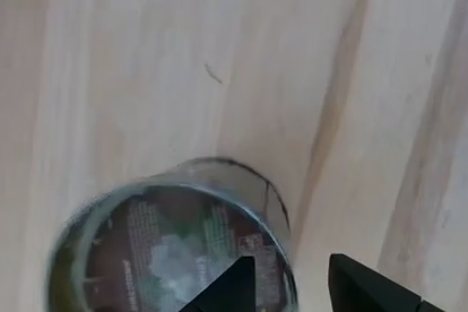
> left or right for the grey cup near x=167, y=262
Left, as far as I can tell.
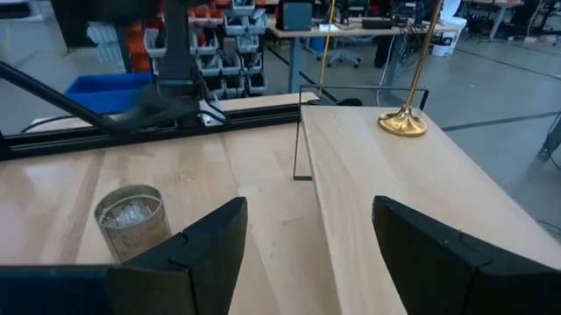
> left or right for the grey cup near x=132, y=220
Left, as far as I can tell.
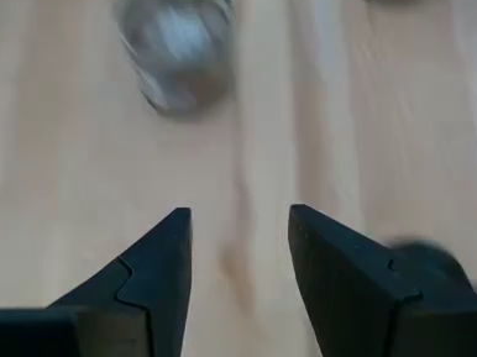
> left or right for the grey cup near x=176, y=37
Left, as far as I can tell.
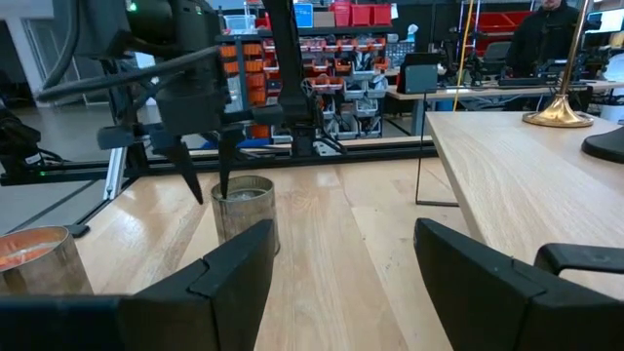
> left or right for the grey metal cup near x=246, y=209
Left, as far as I can tell.
